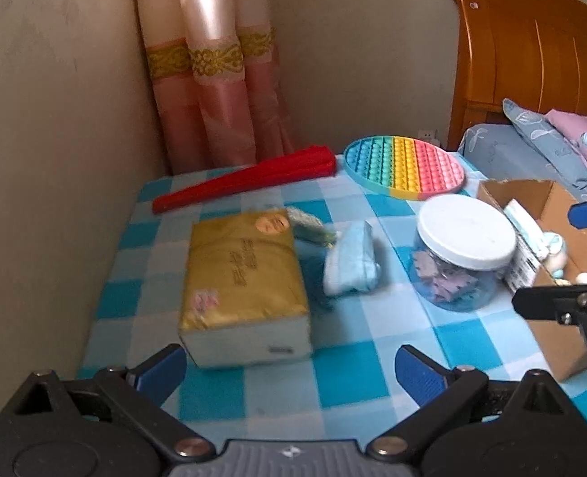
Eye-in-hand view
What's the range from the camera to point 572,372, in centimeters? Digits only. 20.1
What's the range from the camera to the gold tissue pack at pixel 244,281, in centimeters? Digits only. 25.2
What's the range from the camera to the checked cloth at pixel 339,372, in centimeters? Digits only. 25.3
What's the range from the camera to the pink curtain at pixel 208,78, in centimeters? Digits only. 50.0
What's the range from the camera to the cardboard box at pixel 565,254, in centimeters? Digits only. 28.3
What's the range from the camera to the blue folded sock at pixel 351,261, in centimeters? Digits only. 31.0
